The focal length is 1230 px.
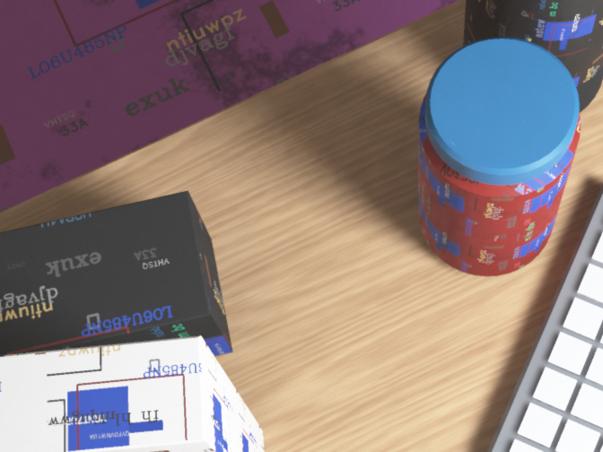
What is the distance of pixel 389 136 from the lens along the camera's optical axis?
653 millimetres

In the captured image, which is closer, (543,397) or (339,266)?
(543,397)

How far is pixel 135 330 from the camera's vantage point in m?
0.555

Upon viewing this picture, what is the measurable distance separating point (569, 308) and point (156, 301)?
0.200 meters

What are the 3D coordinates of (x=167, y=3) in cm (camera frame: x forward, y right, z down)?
(161.5, -17.6, -29.2)

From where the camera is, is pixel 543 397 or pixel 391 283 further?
pixel 391 283

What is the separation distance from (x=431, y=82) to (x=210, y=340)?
17.0cm

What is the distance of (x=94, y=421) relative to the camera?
16.78 inches

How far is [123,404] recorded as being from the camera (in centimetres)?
42.7

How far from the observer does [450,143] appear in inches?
19.76

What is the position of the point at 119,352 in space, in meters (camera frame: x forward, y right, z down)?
(0.434, -0.064, 0.044)

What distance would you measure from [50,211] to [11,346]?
117 mm

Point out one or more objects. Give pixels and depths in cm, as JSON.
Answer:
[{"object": "box", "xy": [73, 286], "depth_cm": 56.5}, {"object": "jar", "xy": [495, 153], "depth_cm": 49.9}]

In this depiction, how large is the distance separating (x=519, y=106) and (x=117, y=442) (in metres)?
0.213

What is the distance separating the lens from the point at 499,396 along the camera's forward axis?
0.601 m

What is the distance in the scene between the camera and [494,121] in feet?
1.652

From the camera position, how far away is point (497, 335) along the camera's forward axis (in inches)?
24.06
